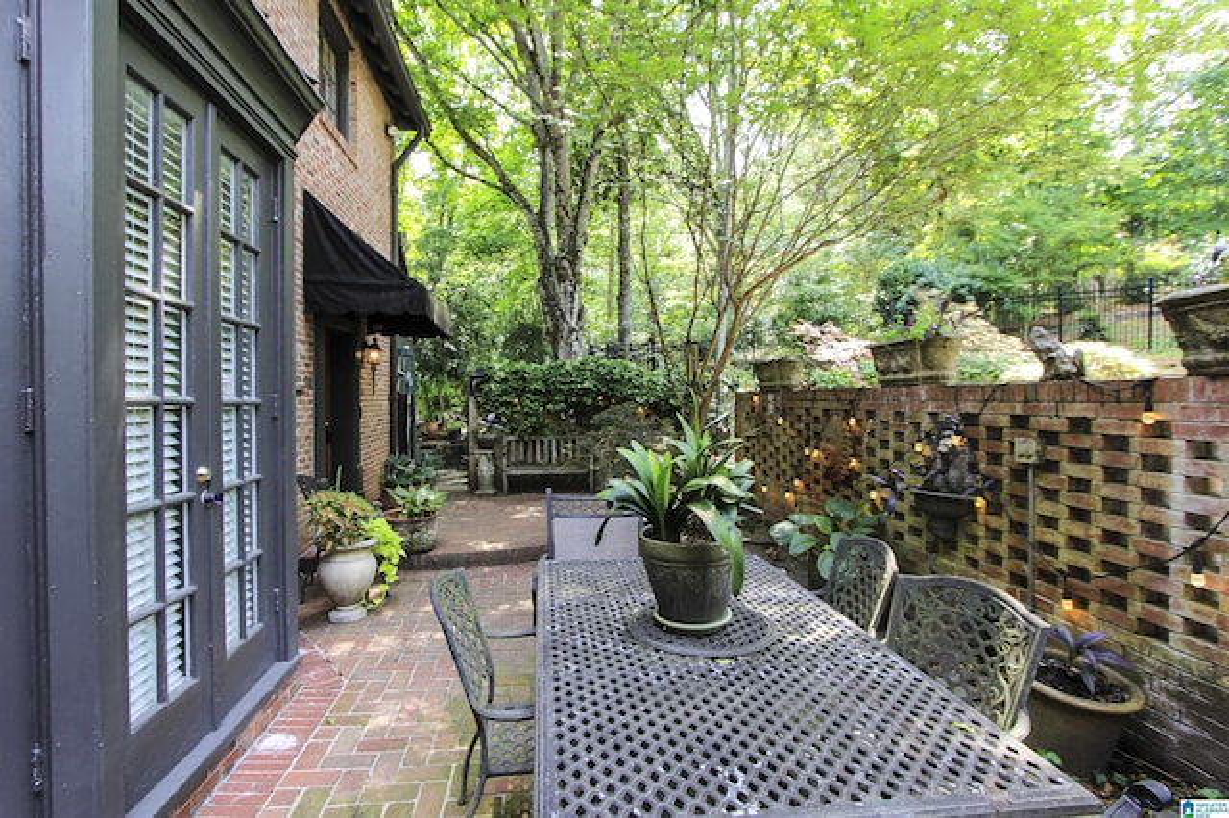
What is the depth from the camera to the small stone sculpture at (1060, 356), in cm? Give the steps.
Edge pixels: (1032, 352), (1083, 352)
Actual size across the view ≈ 25.0 cm
Size in pixels = 1083 - 1032 = 51 px
Focal length ≈ 600 px
Distance from the camera = focal length × actual size / size in pixels = 600 × 25.0 / 51 = 294.1 cm
